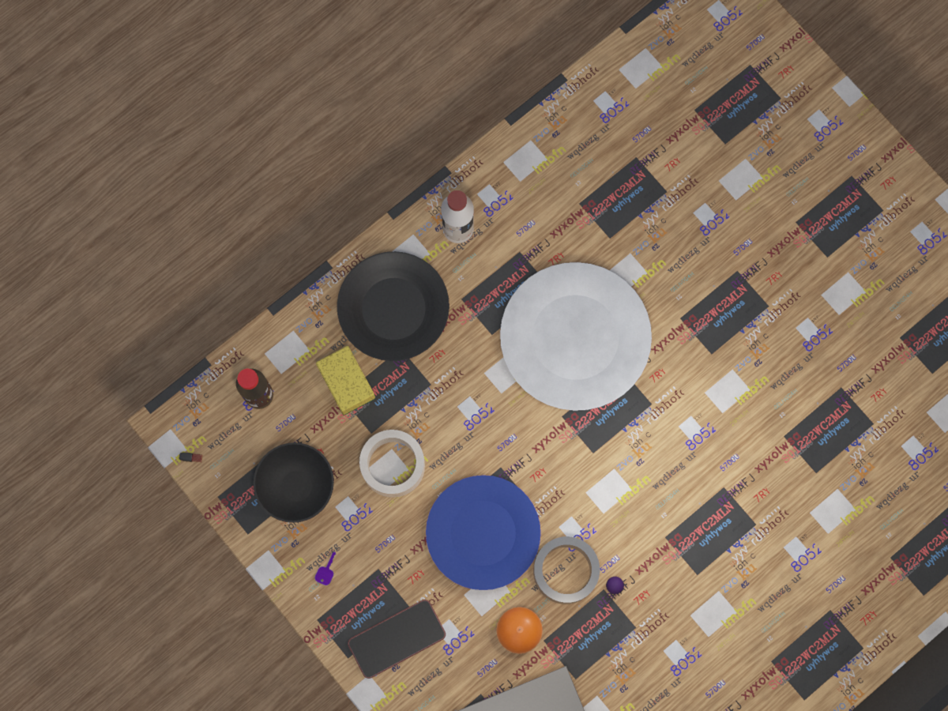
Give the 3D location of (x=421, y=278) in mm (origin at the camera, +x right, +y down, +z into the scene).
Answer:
(-84, -124, 2786)

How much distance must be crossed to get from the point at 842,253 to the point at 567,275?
1.469 ft

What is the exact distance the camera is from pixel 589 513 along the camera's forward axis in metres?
2.72

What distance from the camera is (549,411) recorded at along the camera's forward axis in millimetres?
2754

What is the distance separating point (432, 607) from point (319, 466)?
28.3 centimetres

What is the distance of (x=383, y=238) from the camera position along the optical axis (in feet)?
9.22

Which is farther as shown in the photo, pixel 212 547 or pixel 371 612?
pixel 212 547

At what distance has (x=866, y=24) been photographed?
363.4cm

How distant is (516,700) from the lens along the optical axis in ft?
8.54

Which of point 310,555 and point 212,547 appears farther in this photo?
point 212,547

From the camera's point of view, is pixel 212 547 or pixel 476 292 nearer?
pixel 476 292

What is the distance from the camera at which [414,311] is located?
278.2cm

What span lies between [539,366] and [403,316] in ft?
0.77

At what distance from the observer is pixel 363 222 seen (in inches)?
139.75

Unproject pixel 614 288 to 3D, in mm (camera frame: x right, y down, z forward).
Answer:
(225, -107, 2781)

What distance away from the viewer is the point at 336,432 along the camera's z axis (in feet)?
9.01

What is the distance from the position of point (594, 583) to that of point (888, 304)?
0.66 m
